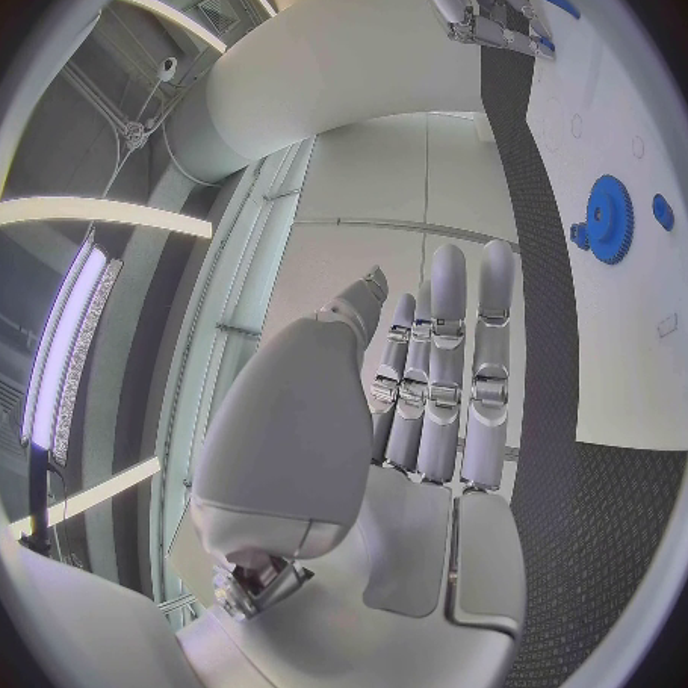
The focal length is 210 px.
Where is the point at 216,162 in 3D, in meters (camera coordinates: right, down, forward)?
(-1.043, -1.197, 1.252)

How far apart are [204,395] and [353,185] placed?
1974 mm

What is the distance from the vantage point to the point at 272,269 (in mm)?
1894

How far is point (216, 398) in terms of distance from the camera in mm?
1792

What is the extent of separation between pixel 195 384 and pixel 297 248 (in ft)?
4.624

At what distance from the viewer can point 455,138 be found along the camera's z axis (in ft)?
3.142

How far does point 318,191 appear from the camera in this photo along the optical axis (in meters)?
1.356

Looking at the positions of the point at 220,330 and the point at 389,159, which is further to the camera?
the point at 220,330

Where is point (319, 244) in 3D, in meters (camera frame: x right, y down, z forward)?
(-0.159, -0.525, 1.285)

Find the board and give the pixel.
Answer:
(628, 342)

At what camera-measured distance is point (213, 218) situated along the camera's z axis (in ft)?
5.270

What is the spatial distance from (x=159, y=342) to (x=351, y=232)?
6.034 feet

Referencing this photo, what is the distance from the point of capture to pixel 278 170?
217.0cm

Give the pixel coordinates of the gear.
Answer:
(604, 215)

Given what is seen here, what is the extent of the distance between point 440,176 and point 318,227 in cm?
85.5

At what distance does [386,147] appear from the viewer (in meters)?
1.204

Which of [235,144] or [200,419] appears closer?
[235,144]

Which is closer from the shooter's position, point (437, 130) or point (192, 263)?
point (437, 130)

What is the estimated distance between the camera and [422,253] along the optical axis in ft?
3.471
